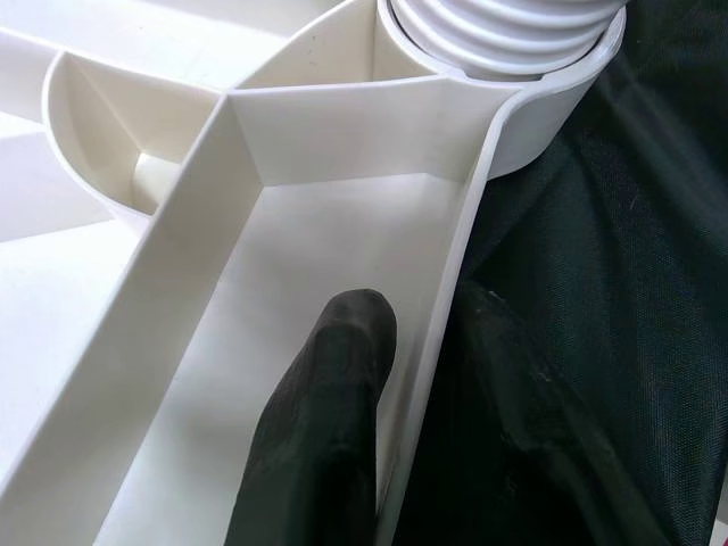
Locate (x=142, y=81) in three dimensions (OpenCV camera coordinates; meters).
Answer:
(-0.064, -0.055, 0.126)

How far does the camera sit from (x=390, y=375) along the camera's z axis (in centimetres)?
9.9

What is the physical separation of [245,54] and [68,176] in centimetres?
6.8

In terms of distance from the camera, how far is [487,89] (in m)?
0.10

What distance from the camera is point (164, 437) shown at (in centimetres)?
11.1

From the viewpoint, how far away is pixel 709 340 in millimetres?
120

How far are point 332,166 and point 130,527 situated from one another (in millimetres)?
106

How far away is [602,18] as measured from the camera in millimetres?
91

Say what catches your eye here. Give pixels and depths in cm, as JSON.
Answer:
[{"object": "rim wall", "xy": [440, 305], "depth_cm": 7.7}]

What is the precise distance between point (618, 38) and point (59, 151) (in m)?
0.14

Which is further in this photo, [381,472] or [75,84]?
[75,84]

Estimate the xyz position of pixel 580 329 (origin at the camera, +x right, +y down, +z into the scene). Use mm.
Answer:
(56, 14, 120)

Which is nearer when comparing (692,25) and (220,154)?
(220,154)

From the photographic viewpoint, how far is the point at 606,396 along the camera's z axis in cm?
11.2

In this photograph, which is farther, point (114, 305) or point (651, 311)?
point (651, 311)

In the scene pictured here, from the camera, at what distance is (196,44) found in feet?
0.52

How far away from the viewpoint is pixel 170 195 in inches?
4.02

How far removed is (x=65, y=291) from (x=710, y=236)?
0.19m
